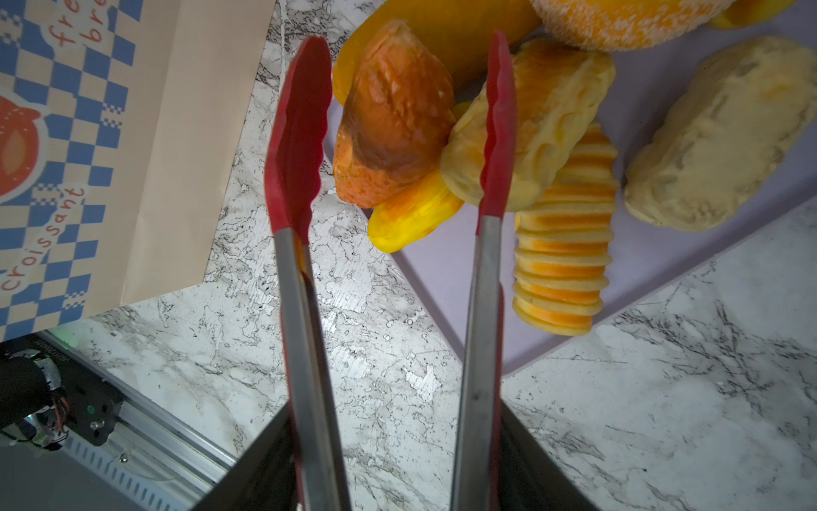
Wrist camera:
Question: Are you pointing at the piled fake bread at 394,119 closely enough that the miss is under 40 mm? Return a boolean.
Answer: False

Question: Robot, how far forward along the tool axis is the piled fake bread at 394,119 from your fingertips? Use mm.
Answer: 73 mm

